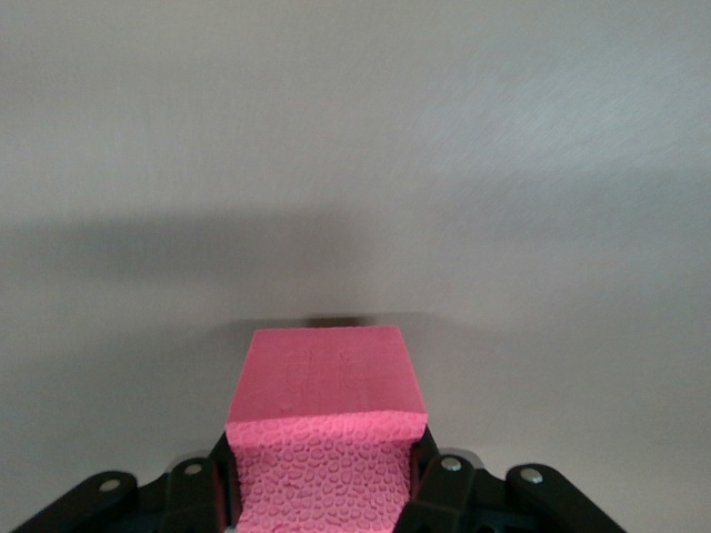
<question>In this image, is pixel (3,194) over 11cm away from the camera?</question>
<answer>yes</answer>
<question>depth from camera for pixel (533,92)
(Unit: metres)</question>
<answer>about 0.190m</answer>
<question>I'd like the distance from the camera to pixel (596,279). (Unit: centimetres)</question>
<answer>about 20.4cm</answer>
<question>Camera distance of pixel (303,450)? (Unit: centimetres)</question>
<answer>about 12.1cm</answer>
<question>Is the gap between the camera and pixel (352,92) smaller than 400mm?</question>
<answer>yes</answer>
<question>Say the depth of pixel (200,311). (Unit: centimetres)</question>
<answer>about 20.8cm</answer>
